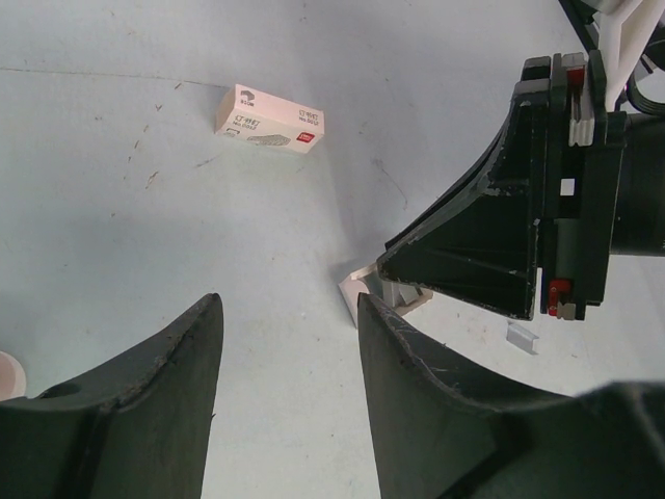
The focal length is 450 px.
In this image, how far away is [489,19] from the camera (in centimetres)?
44.9

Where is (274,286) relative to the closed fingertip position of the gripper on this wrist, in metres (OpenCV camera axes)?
(-0.017, 0.001, 0.089)

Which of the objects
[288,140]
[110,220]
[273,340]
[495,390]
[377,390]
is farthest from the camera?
[288,140]

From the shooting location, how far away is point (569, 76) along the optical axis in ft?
0.559

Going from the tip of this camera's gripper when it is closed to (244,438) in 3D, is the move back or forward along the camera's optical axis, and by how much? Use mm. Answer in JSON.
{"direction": "forward", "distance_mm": 58}

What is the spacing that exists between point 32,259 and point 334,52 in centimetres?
23.8

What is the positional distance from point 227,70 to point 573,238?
0.205 metres

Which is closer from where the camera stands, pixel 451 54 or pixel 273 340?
pixel 273 340

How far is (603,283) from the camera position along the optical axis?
179 mm

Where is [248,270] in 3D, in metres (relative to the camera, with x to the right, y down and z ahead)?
(-0.044, 0.011, 0.232)

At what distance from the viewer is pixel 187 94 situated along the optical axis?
24.3 cm

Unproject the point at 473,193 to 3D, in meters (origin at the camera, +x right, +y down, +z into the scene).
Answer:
(0.059, -0.024, 0.196)

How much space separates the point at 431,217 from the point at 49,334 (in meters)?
0.180

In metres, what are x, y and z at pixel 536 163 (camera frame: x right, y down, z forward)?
(0.075, -0.032, 0.171)

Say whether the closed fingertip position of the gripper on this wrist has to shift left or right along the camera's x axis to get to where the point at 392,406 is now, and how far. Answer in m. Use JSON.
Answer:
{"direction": "right", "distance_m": 0.027}

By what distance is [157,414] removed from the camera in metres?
0.074

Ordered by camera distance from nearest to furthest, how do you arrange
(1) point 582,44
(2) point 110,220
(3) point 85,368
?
1. (3) point 85,368
2. (2) point 110,220
3. (1) point 582,44

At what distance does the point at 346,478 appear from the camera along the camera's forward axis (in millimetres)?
228

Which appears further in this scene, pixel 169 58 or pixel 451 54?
pixel 451 54

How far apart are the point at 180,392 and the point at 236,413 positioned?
129 millimetres

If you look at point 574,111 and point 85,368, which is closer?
point 574,111

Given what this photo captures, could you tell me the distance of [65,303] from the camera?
181 mm

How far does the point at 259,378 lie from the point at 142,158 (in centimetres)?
12.5

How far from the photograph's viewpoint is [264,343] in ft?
0.740

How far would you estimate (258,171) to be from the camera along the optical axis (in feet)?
0.833

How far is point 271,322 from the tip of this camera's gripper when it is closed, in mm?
86

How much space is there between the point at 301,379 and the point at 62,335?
0.115 metres
